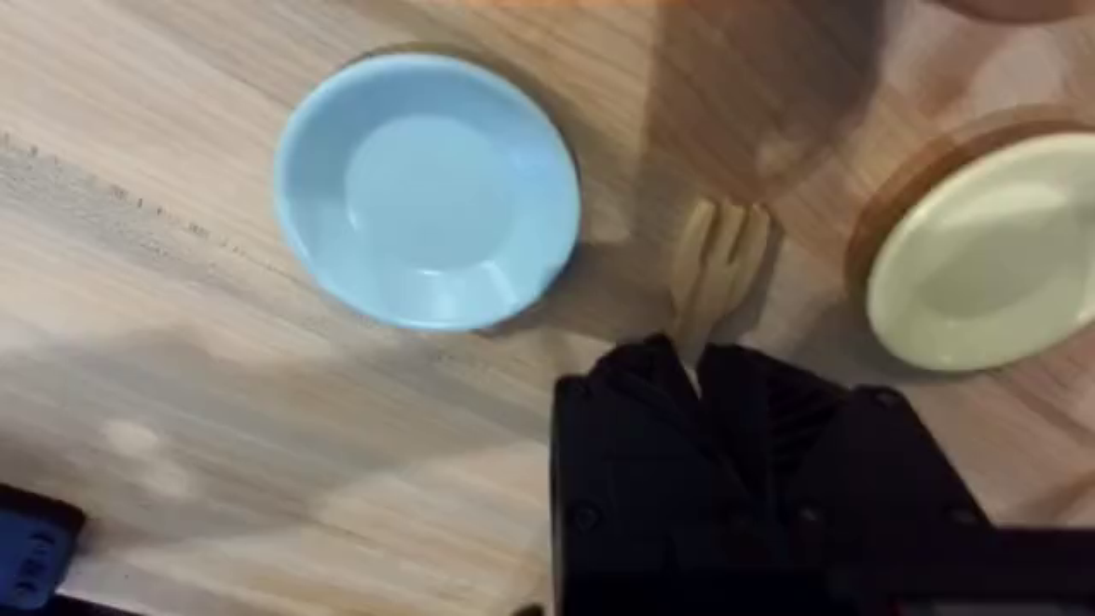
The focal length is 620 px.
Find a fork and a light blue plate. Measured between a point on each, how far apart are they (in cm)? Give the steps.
Fork: at (716, 264), depth ≈ 18.7 cm
Light blue plate: at (428, 190), depth ≈ 16.9 cm
Offset across the image ≈ 8.5 cm
Depth offset = 18.7 − 16.9 = 1.8 cm
Total distance = √(offset across the image² + depth offset²) = √(8.5² + 1.8²) = 8.7 cm
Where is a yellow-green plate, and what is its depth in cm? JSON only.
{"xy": [982, 257], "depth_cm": 18.8}
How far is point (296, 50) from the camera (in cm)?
15.0
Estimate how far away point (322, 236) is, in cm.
17.0
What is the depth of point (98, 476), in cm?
23.8
